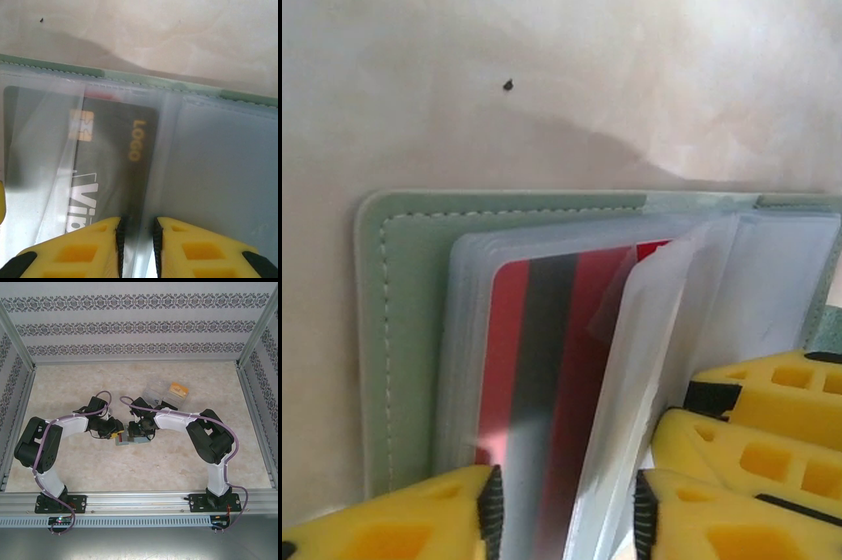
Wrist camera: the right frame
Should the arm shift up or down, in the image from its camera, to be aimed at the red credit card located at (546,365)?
up
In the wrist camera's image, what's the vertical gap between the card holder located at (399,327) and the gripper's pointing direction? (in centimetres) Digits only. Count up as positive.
+3.3
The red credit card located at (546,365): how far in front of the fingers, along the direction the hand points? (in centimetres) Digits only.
1.0
